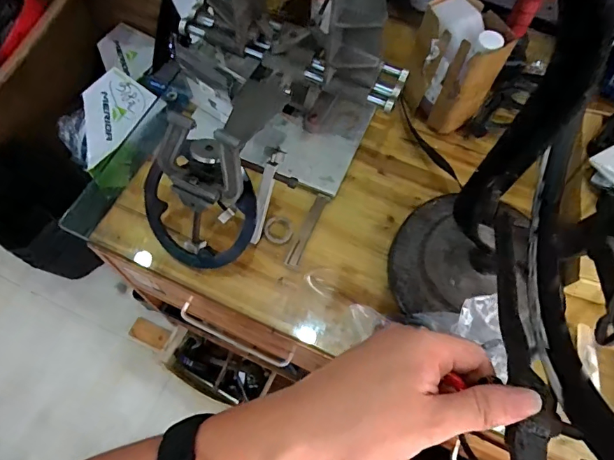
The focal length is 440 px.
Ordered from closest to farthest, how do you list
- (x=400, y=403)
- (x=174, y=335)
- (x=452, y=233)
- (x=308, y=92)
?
1. (x=400, y=403)
2. (x=452, y=233)
3. (x=308, y=92)
4. (x=174, y=335)

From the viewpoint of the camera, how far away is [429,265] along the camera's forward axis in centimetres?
62.9

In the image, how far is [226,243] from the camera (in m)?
0.664

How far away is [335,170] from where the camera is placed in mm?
730

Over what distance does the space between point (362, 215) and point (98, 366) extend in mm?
1142

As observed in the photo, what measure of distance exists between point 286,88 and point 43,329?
4.077 ft

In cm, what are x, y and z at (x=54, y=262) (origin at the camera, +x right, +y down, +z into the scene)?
(-74.0, 9.5, 128.9)

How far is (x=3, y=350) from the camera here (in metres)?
1.401

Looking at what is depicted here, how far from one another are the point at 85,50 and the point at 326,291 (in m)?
1.358

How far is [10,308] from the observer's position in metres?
1.431

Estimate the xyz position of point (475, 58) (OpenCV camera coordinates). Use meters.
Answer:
(0.244, -0.249, 0.640)

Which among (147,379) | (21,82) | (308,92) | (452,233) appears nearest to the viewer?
(452,233)

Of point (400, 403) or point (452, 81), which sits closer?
point (400, 403)

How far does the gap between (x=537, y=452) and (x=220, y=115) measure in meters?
0.660

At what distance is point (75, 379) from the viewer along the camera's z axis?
1.408 meters

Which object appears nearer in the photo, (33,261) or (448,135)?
(448,135)

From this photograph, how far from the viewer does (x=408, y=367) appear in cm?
24.1

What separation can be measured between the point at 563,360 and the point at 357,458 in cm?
18.5

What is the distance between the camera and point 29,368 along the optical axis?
140.8 centimetres

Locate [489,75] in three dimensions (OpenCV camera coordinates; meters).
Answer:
(0.286, -0.241, 0.689)

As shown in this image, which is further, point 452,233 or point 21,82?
point 21,82

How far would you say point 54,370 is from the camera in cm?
141.4

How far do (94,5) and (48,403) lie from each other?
129.7 cm
